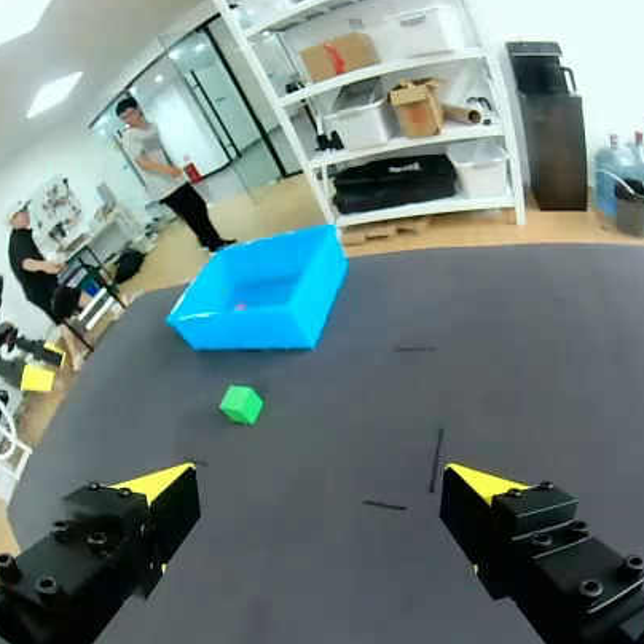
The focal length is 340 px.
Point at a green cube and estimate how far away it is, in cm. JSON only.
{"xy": [241, 405], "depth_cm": 34.6}
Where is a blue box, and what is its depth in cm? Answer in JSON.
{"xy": [244, 327], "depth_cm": 40.3}
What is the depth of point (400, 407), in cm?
30.7
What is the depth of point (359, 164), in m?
1.896
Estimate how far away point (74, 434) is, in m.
0.495
